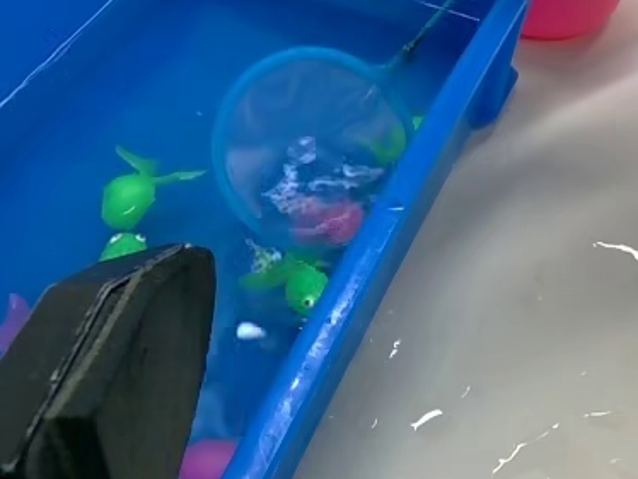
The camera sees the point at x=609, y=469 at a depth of 23.2 cm.
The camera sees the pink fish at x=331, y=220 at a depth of 25.7 cm.
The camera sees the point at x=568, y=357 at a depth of 26.2 cm.
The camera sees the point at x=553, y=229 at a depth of 30.4 cm.
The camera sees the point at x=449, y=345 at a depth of 26.7 cm.
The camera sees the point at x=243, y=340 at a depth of 25.0 cm.
